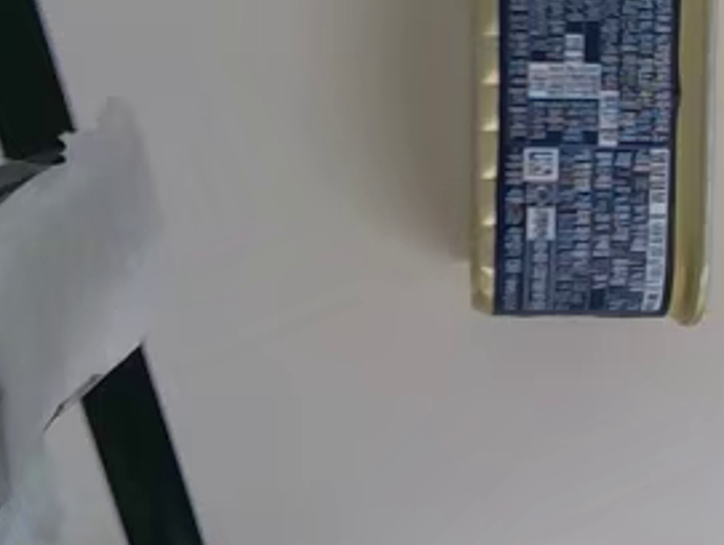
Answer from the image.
For this image, is the spot at (191, 145) less than 0.4 m away from the camera?
[A] No [B] Yes

[B]

What's nearer the camera in this picture, the spot at (367, 340) or the spot at (602, 166)?
[A] the spot at (367, 340) [B] the spot at (602, 166)

[B]

Need depth of the can @ (589, 105) from the camera.
[A] 0.209 m [B] 0.381 m

[A]

What depth does the camera see the spot at (292, 86) at?
[A] 0.530 m [B] 0.135 m [C] 0.267 m

[C]

Between the spot at (6, 407) and the spot at (295, 506), which is further from where the shot was taken?
[A] the spot at (295, 506) [B] the spot at (6, 407)

[A]

distance camera the spot at (118, 527)
[A] 0.095 m [B] 0.167 m [C] 0.292 m [D] 0.511 m

[C]

Estimate the true distance between the spot at (367, 340) and the can @ (589, 105).
[A] 0.289 m [B] 0.169 m [C] 0.058 m [D] 0.099 m

[D]

